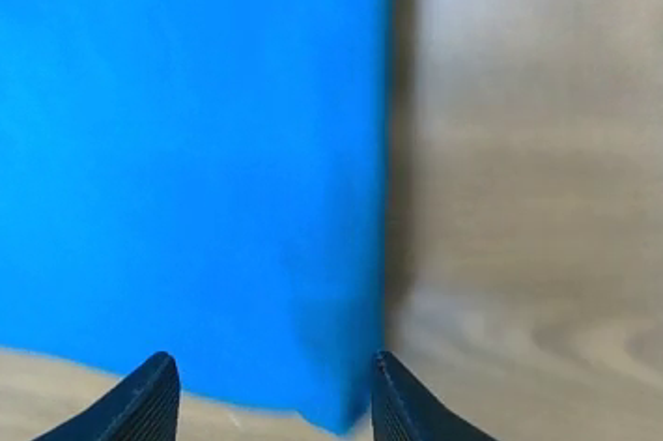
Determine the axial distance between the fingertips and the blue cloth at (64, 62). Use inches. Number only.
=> 3.3
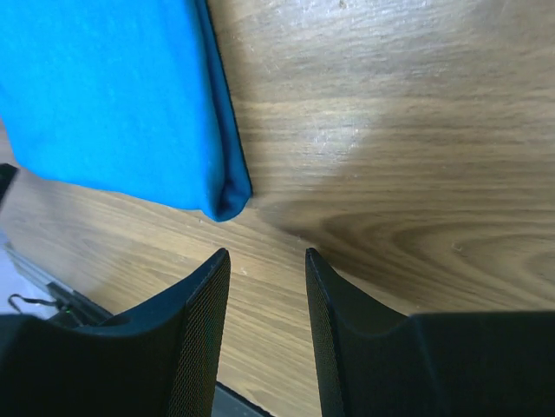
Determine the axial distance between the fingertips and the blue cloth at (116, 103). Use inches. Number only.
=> 2.5
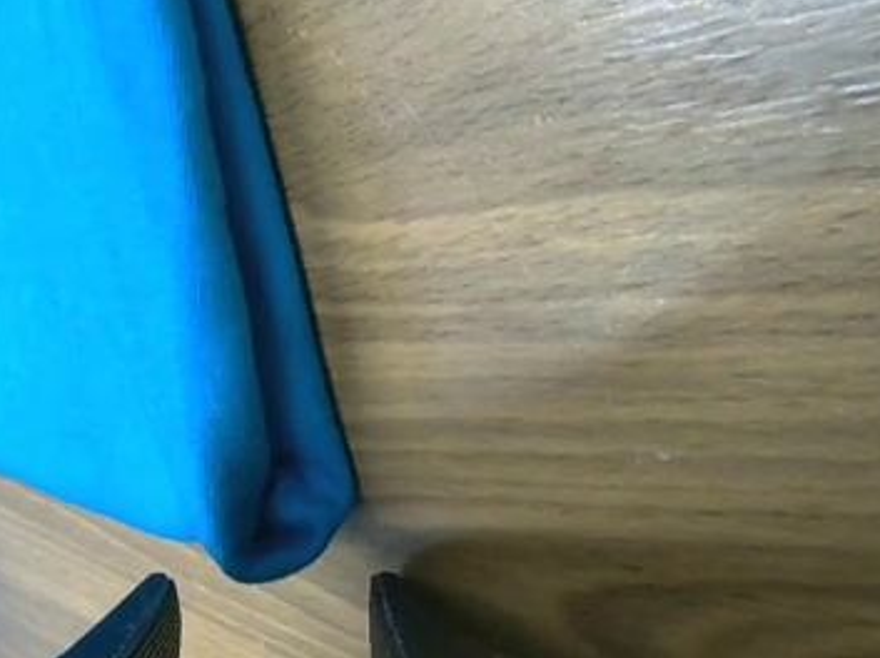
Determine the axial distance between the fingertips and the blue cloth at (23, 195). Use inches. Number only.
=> 2.3
